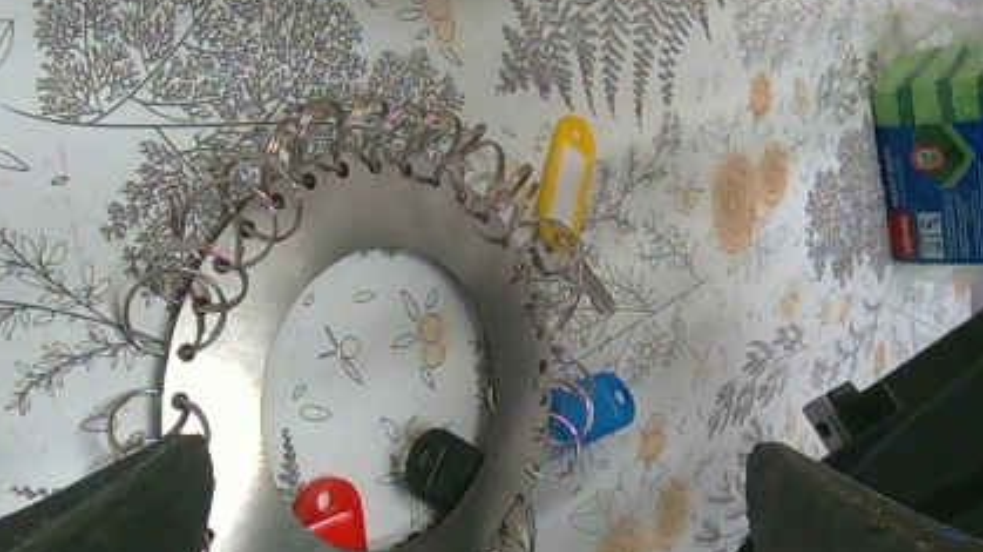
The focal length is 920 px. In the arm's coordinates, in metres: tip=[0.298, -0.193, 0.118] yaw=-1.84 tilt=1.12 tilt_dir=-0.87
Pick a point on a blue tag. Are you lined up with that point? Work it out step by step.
Blue tag: pixel (613, 409)
Spot straight below the gripper: (160, 415)
Offset right in the picture ≈ 0.170 m
Offset up in the picture ≈ -0.010 m
Picture right, in the arm's axes = (cos(yaw), sin(yaw)) = (cos(-1.84), sin(-1.84)) = (-0.266, -0.964)
Picture up, in the arm's axes = (-sin(yaw), cos(yaw)) = (0.964, -0.266)
Move = offset right × picture right + offset up × picture up = 0.170 × (-0.266, -0.964) + (-0.010) × (0.964, -0.266) = (-0.055, -0.161) m
Goal = tip + move = (0.298, -0.193) + (-0.055, -0.161) = (0.243, -0.354) m
Length of the move = √((-0.055)² + (-0.161)²) = 0.170 m
Lined up (within 0.02 m)? 0.170 ≥ 0.02, so no
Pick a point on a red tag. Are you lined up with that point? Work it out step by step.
Red tag: pixel (327, 506)
Spot straight below the gripper: (160, 415)
Offset right in the picture ≈ 0.049 m
Offset up in the picture ≈ -0.028 m
Picture right, in the arm's axes = (cos(yaw), sin(yaw)) = (cos(-1.84), sin(-1.84)) = (-0.266, -0.964)
Picture up, in the arm's axes = (-sin(yaw), cos(yaw)) = (0.964, -0.266)
Move = offset right × picture right + offset up × picture up = 0.049 × (-0.266, -0.964) + (-0.028) × (0.964, -0.266) = (-0.040, -0.040) m
Goal = tip + move = (0.298, -0.193) + (-0.040, -0.040) = (0.258, -0.233) m
Length of the move = √((-0.040)² + (-0.040)²) = 0.057 m
Lined up (within 0.02 m)? 0.057 ≥ 0.02, so no
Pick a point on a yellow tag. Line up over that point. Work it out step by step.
Yellow tag: pixel (566, 186)
Spot straight below the gripper: (160, 415)
Offset right in the picture ≈ 0.150 m
Offset up in the picture ≈ 0.068 m
Picture right, in the arm's axes = (cos(yaw), sin(yaw)) = (cos(-1.84), sin(-1.84)) = (-0.266, -0.964)
Picture up, in the arm's axes = (-sin(yaw), cos(yaw)) = (0.964, -0.266)
Move = offset right × picture right + offset up × picture up = 0.150 × (-0.266, -0.964) + 0.068 × (0.964, -0.266) = (0.026, -0.163) m
Goal = tip + move = (0.298, -0.193) + (0.026, -0.163) = (0.324, -0.356) m
Length of the move = √(0.026² + (-0.163)²) = 0.165 m
Lined up before moving (within 0.02 m)? 0.165 ≥ 0.02, so no
